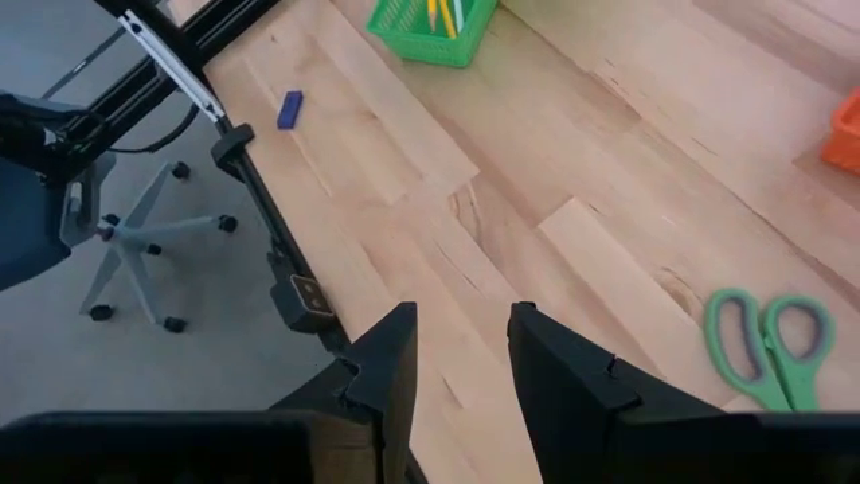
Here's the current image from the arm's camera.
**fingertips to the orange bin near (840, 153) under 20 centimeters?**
no

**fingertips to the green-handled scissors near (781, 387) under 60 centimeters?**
yes

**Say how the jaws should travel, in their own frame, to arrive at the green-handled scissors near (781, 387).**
right by 23.0 centimeters, down by 13.8 centimeters, forward by 14.5 centimeters

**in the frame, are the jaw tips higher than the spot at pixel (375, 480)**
yes

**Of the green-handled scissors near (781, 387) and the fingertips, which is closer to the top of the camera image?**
the fingertips

